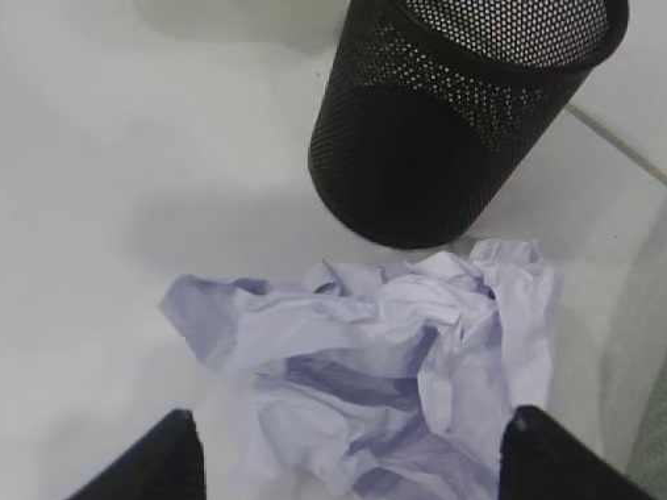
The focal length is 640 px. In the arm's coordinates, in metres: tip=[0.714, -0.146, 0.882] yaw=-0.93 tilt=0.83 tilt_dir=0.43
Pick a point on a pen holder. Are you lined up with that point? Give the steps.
Pen holder: at (459, 107)
Where the gripper would land if lowered straight down: (291, 469)
Error right in the image: about 0.040 m
Error up in the image: about 0.099 m
Image right, in the arm's axes = (cos(yaw), sin(yaw)) = (cos(-0.93), sin(-0.93)) = (0.598, -0.802)
Image up, in the arm's axes = (-sin(yaw), cos(yaw)) = (0.802, 0.598)
Move = error right * image right + error up * image up = 0.040 * (0.598, -0.802) + 0.099 * (0.802, 0.598) = (0.103, 0.027) m
Target = tip + move = (0.714, -0.146) + (0.103, 0.027) = (0.817, -0.119) m
Distance to move = sqrt(0.103^2 + 0.027^2) = 0.106 m
Lined up (within 0.02 m)? 0.106 >= 0.02, so no
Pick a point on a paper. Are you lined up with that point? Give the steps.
Paper: at (380, 383)
Where the gripper would land if lowered straight down: (291, 469)
Error right in the image: about 0.027 m
Error up in the image: about 0.026 m
Image right, in the arm's axes = (cos(yaw), sin(yaw)) = (cos(-0.93), sin(-0.93)) = (0.598, -0.802)
Image up, in the arm's axes = (-sin(yaw), cos(yaw)) = (0.802, 0.598)
Move = error right * image right + error up * image up = 0.027 * (0.598, -0.802) + 0.026 * (0.802, 0.598) = (0.037, -0.006) m
Target = tip + move = (0.714, -0.146) + (0.037, -0.006) = (0.751, -0.152) m
Distance to move = sqrt(0.037^2 + (-0.006)^2) = 0.037 m
Lined up (within 0.02 m)? 0.037 >= 0.02, so no
